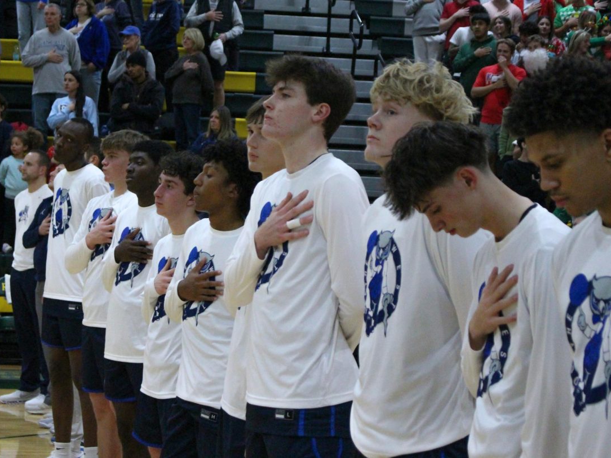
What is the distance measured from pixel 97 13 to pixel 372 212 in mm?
9773

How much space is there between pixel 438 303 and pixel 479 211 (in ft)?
1.22

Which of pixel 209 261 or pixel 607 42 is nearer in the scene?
pixel 209 261

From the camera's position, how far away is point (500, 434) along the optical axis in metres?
2.20

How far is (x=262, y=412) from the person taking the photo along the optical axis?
3.08 m

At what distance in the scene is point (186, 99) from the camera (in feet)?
33.7

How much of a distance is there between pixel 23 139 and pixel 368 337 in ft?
22.8

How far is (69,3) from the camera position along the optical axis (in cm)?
1209

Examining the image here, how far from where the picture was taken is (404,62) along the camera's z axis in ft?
9.56

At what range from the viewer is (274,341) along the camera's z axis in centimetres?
310

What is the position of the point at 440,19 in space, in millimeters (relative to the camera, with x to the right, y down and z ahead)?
(1543, -2390, 10724)

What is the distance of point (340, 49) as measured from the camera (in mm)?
11902

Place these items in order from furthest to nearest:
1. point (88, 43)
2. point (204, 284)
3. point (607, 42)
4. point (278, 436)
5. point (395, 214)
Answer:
point (88, 43), point (607, 42), point (204, 284), point (278, 436), point (395, 214)

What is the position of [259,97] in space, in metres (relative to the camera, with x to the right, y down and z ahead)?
(-0.57, -1.62, 11.59)

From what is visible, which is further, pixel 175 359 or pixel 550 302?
pixel 175 359

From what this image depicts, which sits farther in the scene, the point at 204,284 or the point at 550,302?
the point at 204,284

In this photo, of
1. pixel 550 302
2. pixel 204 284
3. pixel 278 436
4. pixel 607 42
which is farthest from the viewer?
pixel 607 42

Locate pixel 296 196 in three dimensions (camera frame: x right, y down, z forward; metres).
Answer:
(-0.03, -0.11, 3.13)

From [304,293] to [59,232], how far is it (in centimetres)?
339

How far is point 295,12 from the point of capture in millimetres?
12659

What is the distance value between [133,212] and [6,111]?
687 cm

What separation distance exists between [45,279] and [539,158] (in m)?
4.90

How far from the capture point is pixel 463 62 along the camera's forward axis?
9535mm
